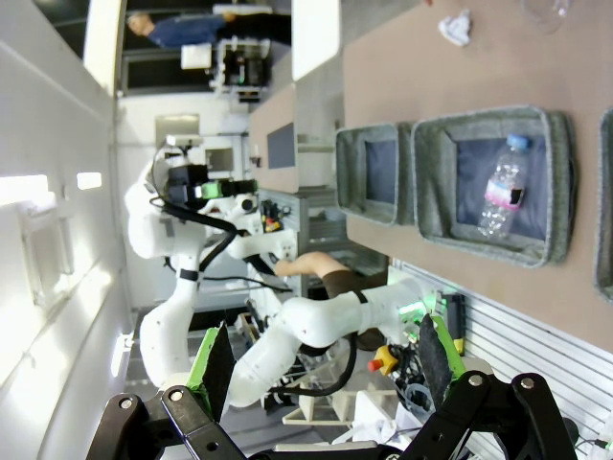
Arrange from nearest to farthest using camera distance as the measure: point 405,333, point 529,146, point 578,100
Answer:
point 578,100 → point 529,146 → point 405,333

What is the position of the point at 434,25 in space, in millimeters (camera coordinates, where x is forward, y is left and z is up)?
(599, -267, 443)

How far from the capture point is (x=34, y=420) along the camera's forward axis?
1.56m

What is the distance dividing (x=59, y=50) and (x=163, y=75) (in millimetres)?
3072

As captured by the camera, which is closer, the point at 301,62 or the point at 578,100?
the point at 578,100

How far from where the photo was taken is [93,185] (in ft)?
13.25

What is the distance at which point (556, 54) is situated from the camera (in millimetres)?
366

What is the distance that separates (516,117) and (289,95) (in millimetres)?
1562

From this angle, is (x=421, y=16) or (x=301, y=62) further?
(x=301, y=62)

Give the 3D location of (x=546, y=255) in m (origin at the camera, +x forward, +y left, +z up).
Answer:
(0.385, -0.315, -0.020)

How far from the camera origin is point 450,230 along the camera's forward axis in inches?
24.99

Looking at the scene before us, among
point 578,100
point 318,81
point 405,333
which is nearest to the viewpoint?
point 578,100

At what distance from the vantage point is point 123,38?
16.119 ft

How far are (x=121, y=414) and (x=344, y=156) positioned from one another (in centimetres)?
91.4

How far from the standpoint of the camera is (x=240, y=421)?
3374 millimetres

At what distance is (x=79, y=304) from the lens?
3.05 meters

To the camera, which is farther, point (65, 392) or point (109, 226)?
point (109, 226)

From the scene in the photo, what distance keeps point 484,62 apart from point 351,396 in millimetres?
2257

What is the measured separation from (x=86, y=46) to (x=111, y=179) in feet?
7.90

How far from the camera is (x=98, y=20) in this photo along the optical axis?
4387mm

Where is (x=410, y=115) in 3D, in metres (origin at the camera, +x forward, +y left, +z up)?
(0.734, -0.236, 0.279)

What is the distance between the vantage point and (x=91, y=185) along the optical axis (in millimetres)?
3945

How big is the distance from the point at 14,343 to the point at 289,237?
1.95m
